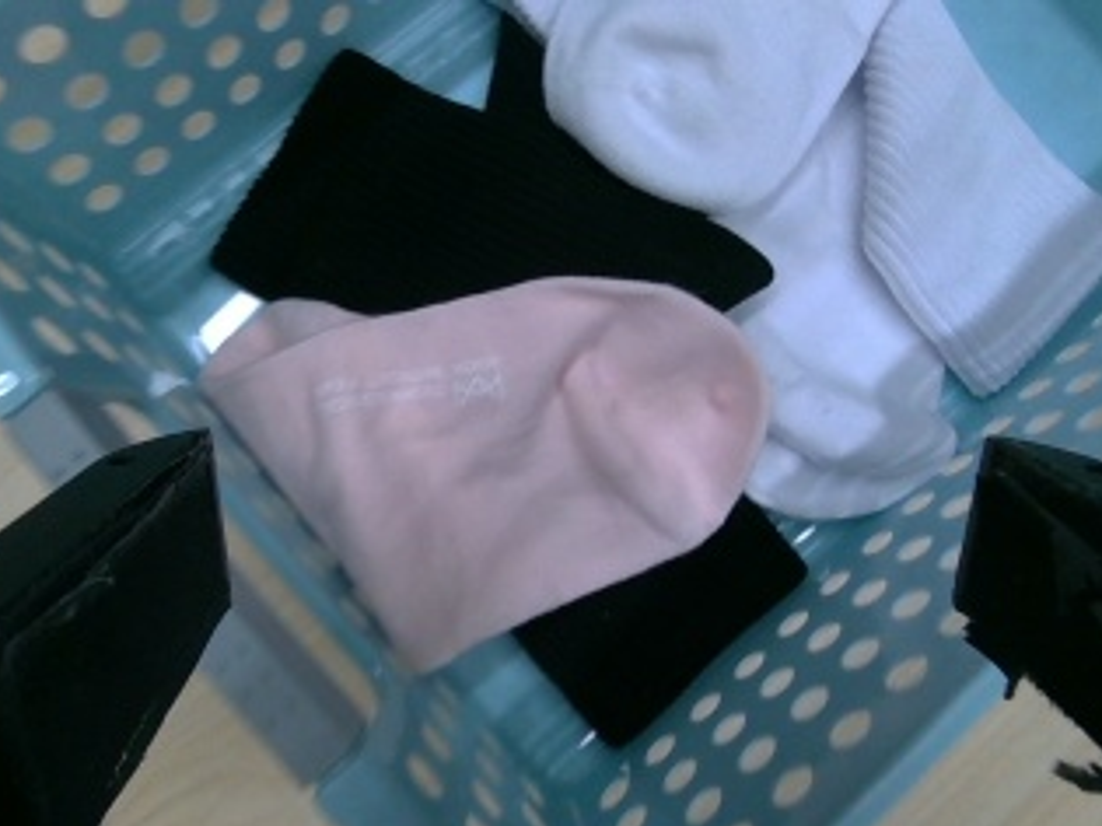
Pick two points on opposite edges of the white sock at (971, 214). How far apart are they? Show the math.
Actual span ≈ 8.3 cm
Endpoints: (869, 94), (1061, 321)
Span in pixels = √((1061 − 869)² + (321 − 94)²) = 297 px
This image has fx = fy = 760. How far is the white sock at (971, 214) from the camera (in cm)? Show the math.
Depth = focal length × actual span / span in pixels = 760 × 8.3 / 297 = 21.2 cm
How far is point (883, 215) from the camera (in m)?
0.21
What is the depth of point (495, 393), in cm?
17.6
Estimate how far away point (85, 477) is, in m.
0.08
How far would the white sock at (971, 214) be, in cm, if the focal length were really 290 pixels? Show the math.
Depth = focal length × actual span / span in pixels = 290 × 8.3 / 297 = 8.1 cm
